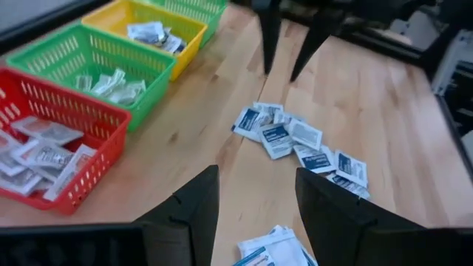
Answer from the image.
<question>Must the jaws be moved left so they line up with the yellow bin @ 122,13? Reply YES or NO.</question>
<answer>YES</answer>
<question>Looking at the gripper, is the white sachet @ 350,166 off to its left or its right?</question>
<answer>right</answer>
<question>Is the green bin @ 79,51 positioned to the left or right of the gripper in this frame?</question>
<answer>left</answer>
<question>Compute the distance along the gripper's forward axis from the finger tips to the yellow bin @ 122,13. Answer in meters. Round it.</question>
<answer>0.35m</answer>
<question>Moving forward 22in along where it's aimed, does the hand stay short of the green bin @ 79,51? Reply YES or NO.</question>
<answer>NO</answer>
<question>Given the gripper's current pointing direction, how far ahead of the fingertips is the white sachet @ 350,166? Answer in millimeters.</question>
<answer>206mm</answer>
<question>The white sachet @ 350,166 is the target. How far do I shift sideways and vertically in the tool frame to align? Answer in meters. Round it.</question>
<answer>right: 0.15m, down: 0.10m</answer>
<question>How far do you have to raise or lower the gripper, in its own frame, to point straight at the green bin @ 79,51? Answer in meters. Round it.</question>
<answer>up: 0.05m</answer>
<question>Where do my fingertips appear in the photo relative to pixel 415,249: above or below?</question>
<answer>above</answer>
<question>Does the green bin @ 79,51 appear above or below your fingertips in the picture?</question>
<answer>above</answer>
